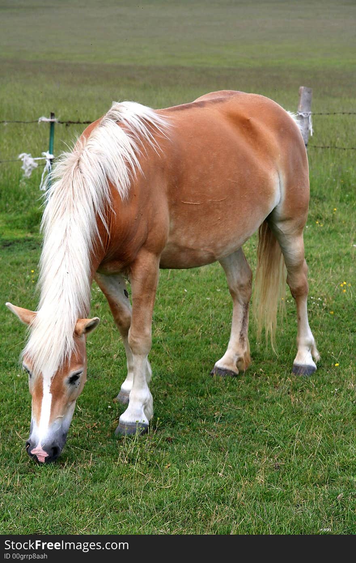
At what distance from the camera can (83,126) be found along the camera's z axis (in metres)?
12.5

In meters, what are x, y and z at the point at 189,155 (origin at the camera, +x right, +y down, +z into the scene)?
(0.08, -0.85, 3.94)

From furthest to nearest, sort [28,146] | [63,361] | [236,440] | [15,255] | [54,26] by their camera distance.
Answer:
[54,26]
[28,146]
[15,255]
[236,440]
[63,361]

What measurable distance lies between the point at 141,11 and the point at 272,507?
53.8 m

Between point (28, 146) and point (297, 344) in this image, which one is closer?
point (297, 344)

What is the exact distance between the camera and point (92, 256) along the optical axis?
340 cm

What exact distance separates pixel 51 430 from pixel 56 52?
3343 cm

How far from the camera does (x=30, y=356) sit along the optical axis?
305 centimetres

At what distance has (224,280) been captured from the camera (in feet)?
21.5

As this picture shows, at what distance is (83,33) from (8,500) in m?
45.4

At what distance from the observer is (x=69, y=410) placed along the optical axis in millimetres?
3199

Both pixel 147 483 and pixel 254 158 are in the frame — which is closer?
pixel 147 483

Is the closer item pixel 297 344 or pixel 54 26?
pixel 297 344

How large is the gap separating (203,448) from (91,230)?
1527mm

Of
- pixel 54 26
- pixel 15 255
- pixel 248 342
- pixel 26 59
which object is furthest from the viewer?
pixel 54 26

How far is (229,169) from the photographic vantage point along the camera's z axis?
4.14 metres

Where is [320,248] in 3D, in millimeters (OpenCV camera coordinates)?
(1785, -408, 7277)

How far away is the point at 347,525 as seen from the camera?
115 inches

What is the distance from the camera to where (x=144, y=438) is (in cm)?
377

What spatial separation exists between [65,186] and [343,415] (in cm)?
242

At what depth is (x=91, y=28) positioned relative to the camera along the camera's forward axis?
4394 centimetres

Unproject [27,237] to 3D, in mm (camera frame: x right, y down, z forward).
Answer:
(-1984, -573, 7656)

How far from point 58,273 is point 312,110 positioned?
13.9m
